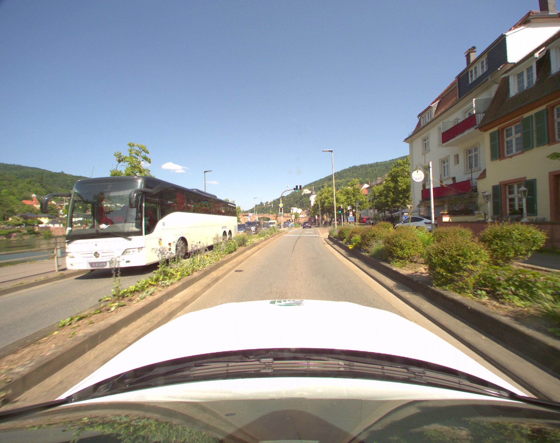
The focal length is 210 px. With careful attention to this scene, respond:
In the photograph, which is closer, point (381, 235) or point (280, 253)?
point (381, 235)

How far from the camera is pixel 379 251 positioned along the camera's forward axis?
252 inches

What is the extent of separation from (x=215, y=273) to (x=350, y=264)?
441cm

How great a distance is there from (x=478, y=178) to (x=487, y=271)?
14.6m

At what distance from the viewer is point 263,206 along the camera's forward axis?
48.4m

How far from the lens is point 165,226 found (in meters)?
7.97

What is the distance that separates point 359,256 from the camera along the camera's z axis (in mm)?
7893

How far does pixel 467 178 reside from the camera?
55.1ft

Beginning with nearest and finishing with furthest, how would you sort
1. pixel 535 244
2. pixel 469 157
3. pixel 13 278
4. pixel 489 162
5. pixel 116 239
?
pixel 535 244 → pixel 116 239 → pixel 13 278 → pixel 489 162 → pixel 469 157

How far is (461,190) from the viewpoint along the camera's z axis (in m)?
15.1

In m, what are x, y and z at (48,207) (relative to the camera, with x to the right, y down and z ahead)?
(-7.14, -0.38, 6.36)

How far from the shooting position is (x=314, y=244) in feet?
43.4

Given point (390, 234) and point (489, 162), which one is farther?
point (489, 162)

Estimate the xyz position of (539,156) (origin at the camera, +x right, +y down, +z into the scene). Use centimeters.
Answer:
(1280, -314, 1050)

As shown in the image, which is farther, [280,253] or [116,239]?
[280,253]

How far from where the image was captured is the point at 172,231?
8.36m

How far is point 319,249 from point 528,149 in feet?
39.6

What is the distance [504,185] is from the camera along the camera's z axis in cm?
1227

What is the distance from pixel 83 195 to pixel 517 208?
802 inches

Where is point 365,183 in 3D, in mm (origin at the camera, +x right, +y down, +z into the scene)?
(30932, -13703, 79742)

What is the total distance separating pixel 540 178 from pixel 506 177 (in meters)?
1.64

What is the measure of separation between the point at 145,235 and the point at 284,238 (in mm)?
11506

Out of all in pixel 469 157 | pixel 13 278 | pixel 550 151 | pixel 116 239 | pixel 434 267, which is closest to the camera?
pixel 434 267
